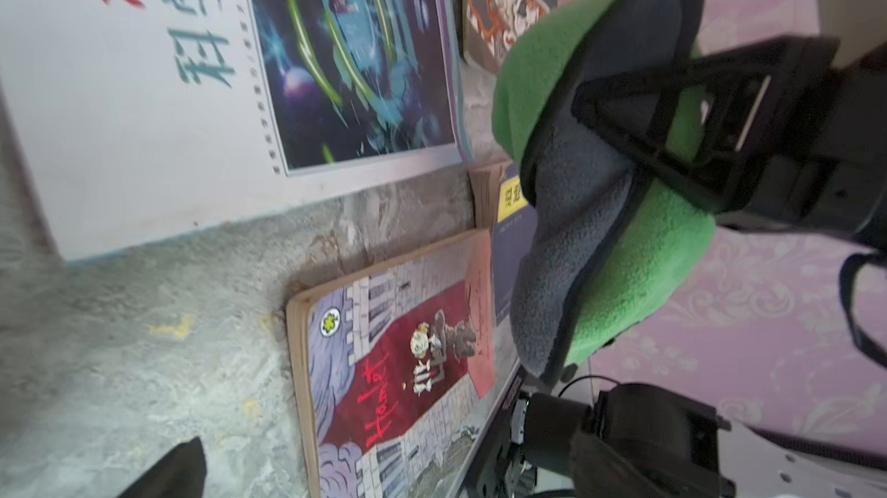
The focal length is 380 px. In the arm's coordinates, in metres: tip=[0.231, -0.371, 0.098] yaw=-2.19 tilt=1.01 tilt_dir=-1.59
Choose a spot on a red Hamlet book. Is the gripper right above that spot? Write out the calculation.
Red Hamlet book: pixel (396, 390)
Spot straight below the gripper: (214, 386)
Error right in the image ≈ 0.110 m
Error up in the image ≈ -0.030 m
Image right, in the arm's axes = (cos(yaw), sin(yaw)) = (cos(-2.19), sin(-2.19)) = (-0.580, -0.814)
Image up, in the arm's axes = (-sin(yaw), cos(yaw)) = (0.814, -0.580)
Move = error right * image right + error up * image up = 0.110 * (-0.580, -0.814) + (-0.030) * (0.814, -0.580) = (-0.088, -0.072) m
New position = tip + move = (0.231, -0.371) + (-0.088, -0.072) = (0.143, -0.443) m
Distance to move = sqrt((-0.088)^2 + (-0.072)^2) = 0.114 m
Lined up (within 0.02 m)? 0.114 >= 0.02, so no
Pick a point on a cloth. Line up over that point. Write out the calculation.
Cloth: pixel (639, 259)
Spot straight below the gripper: (214, 386)
Error right in the image ≈ 0.141 m
Error up in the image ≈ 0.044 m
Image right, in the arm's axes = (cos(yaw), sin(yaw)) = (cos(-2.19), sin(-2.19)) = (-0.580, -0.814)
Image up, in the arm's axes = (-sin(yaw), cos(yaw)) = (0.814, -0.580)
Move = error right * image right + error up * image up = 0.141 * (-0.580, -0.814) + 0.044 * (0.814, -0.580) = (-0.046, -0.140) m
New position = tip + move = (0.231, -0.371) + (-0.046, -0.140) = (0.185, -0.511) m
Distance to move = sqrt((-0.046)^2 + (-0.140)^2) = 0.147 m
Lined up to begin with (within 0.02 m)? 0.147 >= 0.02, so no
